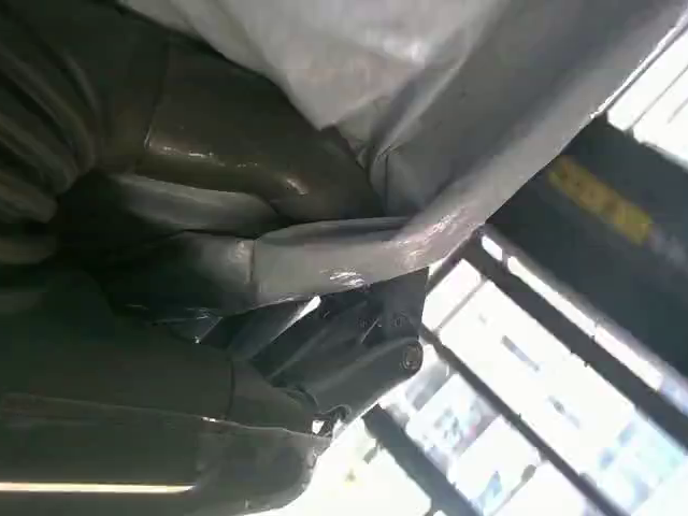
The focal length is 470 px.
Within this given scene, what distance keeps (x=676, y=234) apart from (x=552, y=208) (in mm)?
93

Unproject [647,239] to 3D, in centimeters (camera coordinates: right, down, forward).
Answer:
(23.3, -1.4, 33.7)

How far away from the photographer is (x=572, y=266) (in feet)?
1.153

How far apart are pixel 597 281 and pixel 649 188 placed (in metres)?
0.086

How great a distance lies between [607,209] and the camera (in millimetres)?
352

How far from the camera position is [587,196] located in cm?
36.0

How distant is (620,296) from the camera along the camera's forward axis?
33.4cm

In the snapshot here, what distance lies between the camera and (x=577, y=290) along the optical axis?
34.7 centimetres

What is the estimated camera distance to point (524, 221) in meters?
0.372

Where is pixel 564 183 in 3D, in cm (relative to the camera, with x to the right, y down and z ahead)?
(18.2, -6.2, 36.9)

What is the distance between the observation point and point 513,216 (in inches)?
14.80

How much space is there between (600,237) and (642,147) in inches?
3.28

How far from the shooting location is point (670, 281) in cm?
32.4

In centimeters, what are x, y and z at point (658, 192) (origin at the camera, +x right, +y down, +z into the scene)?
(24.5, -5.1, 34.2)

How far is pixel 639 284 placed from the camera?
13.04 inches
